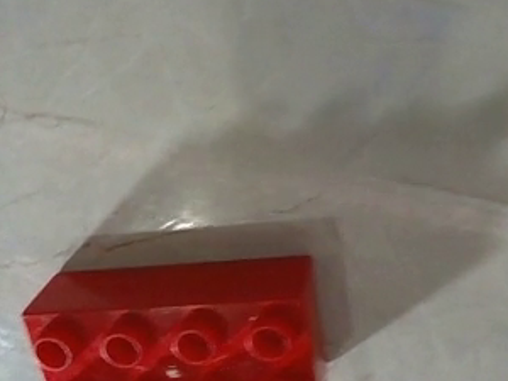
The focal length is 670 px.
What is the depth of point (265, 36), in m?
0.14
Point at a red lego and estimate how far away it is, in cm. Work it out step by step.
Pixel: (210, 342)
Edges: (35, 355), (321, 335)
Apparent size = sqrt((321 - 35)**2 + (355 - 335)**2) = 287 px
Real size ~ 6.3 cm
Depth = focal length * real size / apparent size = 670 * 6.3 / 287 = 14.7 cm
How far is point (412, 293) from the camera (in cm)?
15.7
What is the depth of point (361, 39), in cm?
13.4
